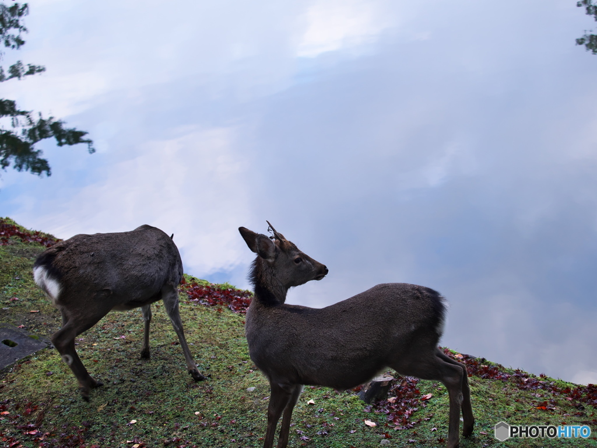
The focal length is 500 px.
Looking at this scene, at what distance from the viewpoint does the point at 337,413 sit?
22.1 feet

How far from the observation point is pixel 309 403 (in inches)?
278

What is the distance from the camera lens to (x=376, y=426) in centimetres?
638

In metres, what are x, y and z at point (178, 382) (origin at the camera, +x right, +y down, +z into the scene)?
(-1.90, 2.51, 7.98)

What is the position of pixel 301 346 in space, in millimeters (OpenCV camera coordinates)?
(28, 1321, 5430)

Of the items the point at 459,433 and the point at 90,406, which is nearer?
the point at 459,433

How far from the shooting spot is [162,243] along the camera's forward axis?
27.6 ft

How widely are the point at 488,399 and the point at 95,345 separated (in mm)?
6751

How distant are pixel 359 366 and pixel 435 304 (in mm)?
1025

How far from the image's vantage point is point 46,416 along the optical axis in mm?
7254

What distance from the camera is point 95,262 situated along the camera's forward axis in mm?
7473

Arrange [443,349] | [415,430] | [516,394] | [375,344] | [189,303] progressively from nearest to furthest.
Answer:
[375,344], [415,430], [516,394], [443,349], [189,303]

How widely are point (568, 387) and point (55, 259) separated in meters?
8.16

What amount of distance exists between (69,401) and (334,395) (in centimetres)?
396

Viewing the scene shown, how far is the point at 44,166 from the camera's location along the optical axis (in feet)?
60.2

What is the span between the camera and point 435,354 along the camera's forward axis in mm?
5277

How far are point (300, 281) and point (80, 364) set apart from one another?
3501mm

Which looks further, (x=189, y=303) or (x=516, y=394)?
(x=189, y=303)

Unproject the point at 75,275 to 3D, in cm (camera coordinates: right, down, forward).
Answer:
(-321, 74, 727)

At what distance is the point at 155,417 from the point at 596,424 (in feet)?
19.0

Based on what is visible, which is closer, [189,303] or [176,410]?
[176,410]

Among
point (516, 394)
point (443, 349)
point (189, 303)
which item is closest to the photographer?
point (516, 394)

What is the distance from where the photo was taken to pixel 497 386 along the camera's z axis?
7.71 metres
